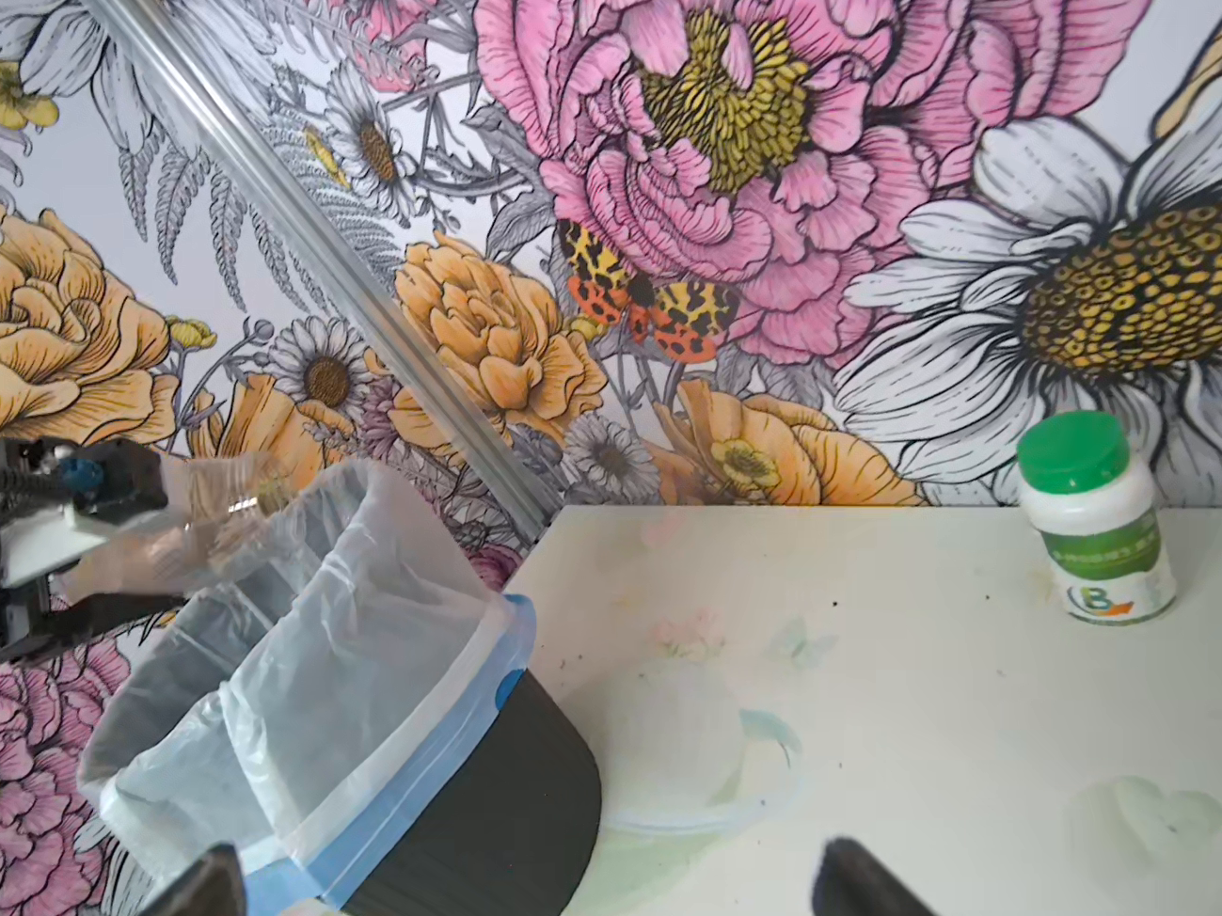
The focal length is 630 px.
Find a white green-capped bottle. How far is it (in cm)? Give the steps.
Location: (1087, 483)
Edges: (1069, 413), (1115, 624)
Apparent size = √((1115 - 1069)² + (624 - 413)²) = 216 px
Actual size ≈ 10.8 cm
Distance = focal length · actual size / apparent size = 630 · 10.8 / 216 = 31.5 cm
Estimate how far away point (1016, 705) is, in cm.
33.7
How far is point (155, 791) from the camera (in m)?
0.29
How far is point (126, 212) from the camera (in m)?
0.61
